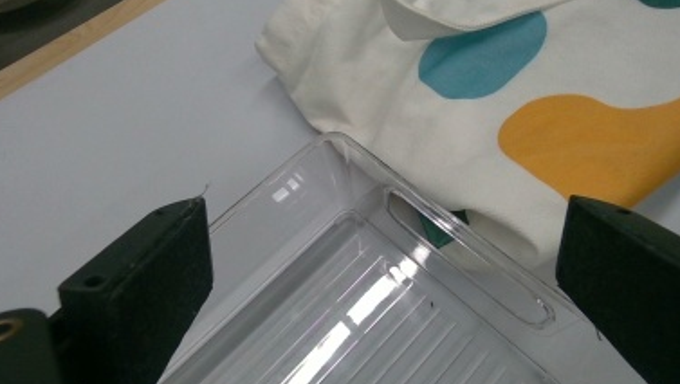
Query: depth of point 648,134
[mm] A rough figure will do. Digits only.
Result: 176
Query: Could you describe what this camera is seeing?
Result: Two black gripper fingers are open above a clear plastic bin with a ribbed bottom and a slot-shaped handle opening. Behind it, a cream-coloured fabric item with teal and orange blobs lies on a pale, greyish surface. A strip of light wood edges the surface in the top left corner.
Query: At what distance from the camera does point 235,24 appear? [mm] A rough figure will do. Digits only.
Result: 356
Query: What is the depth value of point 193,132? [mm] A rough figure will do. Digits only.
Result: 294
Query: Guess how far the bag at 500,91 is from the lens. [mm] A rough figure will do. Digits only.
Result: 202
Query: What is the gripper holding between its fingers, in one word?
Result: Nothing
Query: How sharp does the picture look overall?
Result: Slightly soft and grainy
